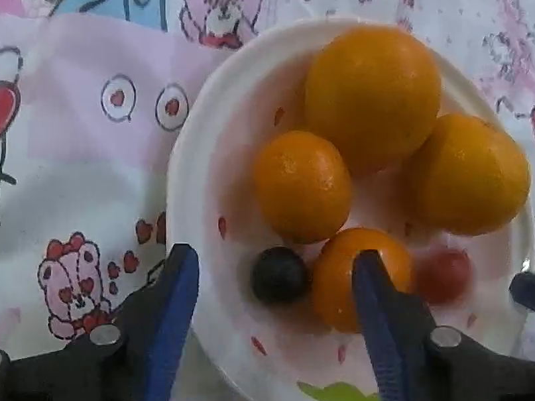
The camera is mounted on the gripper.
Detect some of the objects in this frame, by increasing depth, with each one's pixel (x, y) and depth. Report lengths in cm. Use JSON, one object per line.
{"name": "orange fruit", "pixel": [333, 301], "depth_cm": 14.2}
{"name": "orange fruit", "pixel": [301, 181], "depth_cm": 14.3}
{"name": "orange fruit", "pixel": [374, 91], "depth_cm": 14.9}
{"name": "dark round fruit", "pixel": [278, 275], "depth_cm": 15.3}
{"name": "orange fruit", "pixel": [469, 177], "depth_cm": 16.2}
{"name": "red round fruit", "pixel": [444, 275], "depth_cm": 17.1}

